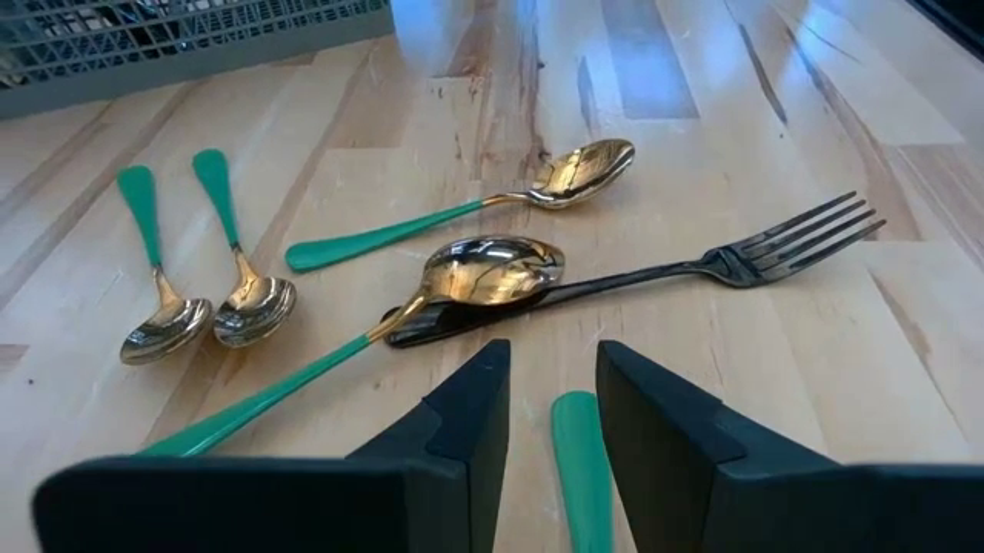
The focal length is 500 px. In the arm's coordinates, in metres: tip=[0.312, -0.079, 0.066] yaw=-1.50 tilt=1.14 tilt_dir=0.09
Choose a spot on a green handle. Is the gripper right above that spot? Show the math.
Green handle: at (580, 470)
Spot straight below the gripper: (537, 493)
Error right in the picture ≈ 0.014 m
Error up in the picture ≈ 0.006 m
Picture right, in the arm's axes = (cos(yaw), sin(yaw)) = (cos(-1.50), sin(-1.50)) = (0.071, -0.997)
Picture up, in the arm's axes = (-sin(yaw), cos(yaw)) = (0.997, 0.071)
Move = error right × picture right + error up × picture up = 0.014 × (0.071, -0.997) + 0.006 × (0.997, 0.071) = (0.007, -0.014) m
Goal = tip + move = (0.312, -0.079) + (0.007, -0.014) = (0.319, -0.093) m
Distance to move = √(0.007² + (-0.014)²) = 0.016 m
Lined up (within 0.02 m)? 0.016 < 0.02, so yes
